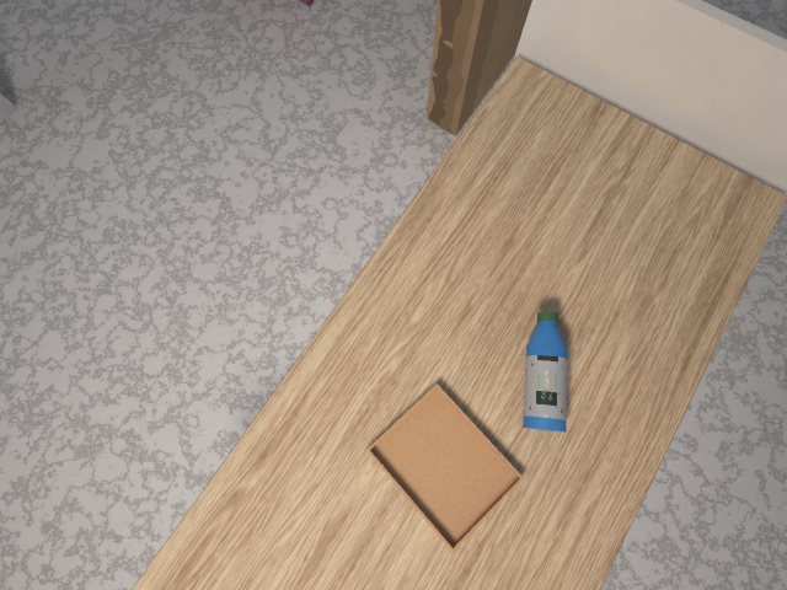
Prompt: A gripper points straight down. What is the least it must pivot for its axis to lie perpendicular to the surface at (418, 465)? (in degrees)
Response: 0

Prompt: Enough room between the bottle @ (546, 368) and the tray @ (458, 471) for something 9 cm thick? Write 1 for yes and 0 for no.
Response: 0

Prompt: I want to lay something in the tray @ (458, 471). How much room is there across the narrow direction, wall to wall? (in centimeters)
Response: 13

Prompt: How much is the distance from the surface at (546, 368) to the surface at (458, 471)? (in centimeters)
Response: 19

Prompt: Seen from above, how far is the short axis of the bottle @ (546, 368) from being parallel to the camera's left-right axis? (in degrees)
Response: 8

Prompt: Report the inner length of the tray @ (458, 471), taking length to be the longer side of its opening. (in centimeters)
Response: 17

